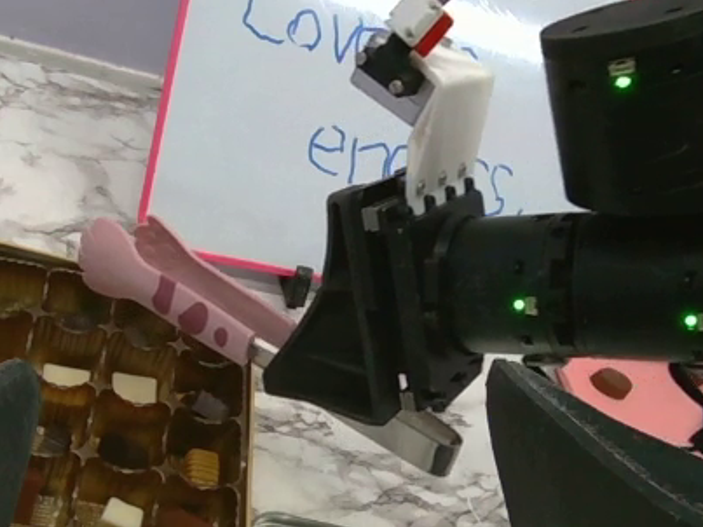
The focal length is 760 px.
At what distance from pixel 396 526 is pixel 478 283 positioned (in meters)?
0.264

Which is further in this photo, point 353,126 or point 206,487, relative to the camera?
point 353,126

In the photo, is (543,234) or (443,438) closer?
(543,234)

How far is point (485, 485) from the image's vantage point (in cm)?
55.3

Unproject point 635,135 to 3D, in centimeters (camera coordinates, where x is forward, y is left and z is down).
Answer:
(24.1, -8.8, -4.0)

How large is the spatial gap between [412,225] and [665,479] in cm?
21.0

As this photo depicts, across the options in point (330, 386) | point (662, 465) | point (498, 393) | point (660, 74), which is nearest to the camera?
point (662, 465)

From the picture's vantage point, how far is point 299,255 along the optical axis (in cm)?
58.7

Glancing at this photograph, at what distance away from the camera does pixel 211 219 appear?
56.0 cm

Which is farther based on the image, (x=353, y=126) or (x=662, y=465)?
(x=353, y=126)

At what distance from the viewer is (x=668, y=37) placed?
0.229 m

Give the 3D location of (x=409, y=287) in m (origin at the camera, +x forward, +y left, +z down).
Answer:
(0.299, -0.022, 0.009)

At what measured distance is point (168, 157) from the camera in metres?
0.544

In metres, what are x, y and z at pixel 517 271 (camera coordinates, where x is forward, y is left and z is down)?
(0.286, -0.061, 0.003)

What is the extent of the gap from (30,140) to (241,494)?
362 mm

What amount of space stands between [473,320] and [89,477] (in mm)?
225

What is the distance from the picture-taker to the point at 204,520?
1.342 feet

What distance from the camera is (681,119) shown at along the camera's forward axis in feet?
0.773

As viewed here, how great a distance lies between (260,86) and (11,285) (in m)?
0.232

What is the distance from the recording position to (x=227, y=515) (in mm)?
411

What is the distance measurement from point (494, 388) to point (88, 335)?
0.349m

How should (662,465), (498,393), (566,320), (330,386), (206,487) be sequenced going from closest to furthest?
(662,465), (498,393), (566,320), (330,386), (206,487)

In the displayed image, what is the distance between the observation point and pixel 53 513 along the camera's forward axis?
376mm
